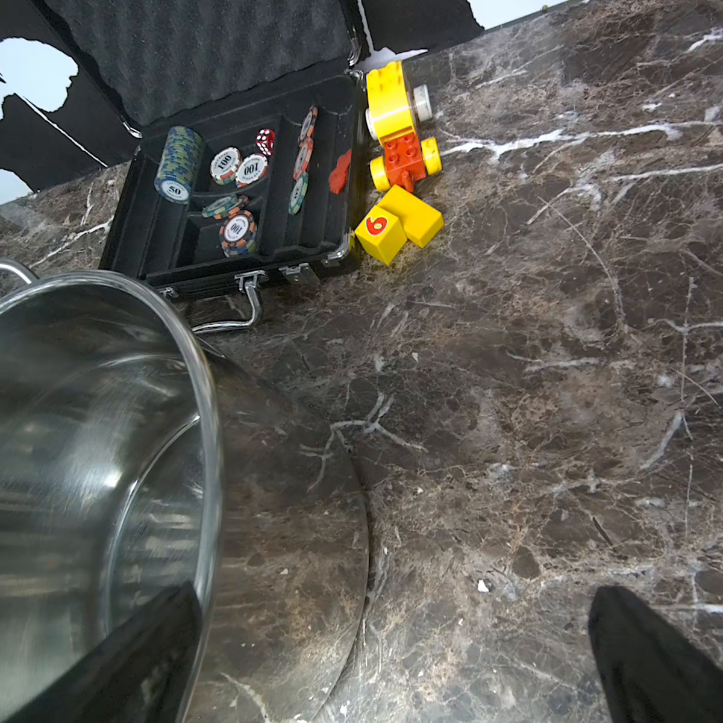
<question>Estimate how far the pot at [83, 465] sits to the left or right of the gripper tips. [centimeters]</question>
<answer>23.4 cm left</answer>
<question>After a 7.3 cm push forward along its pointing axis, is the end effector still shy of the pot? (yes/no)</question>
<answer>yes</answer>
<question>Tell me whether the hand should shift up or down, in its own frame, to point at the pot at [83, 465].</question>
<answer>down</answer>
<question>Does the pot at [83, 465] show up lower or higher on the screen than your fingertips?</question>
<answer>higher</answer>
